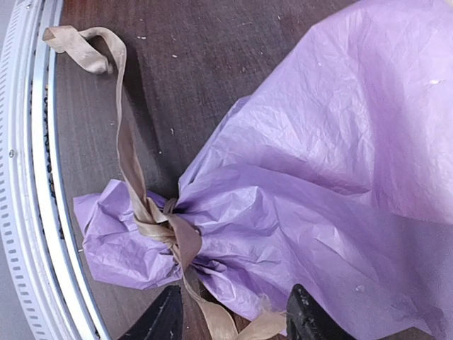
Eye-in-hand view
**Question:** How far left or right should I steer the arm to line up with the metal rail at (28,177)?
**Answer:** Left by 9 inches

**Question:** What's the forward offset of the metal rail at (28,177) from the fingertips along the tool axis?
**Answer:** ~5 inches

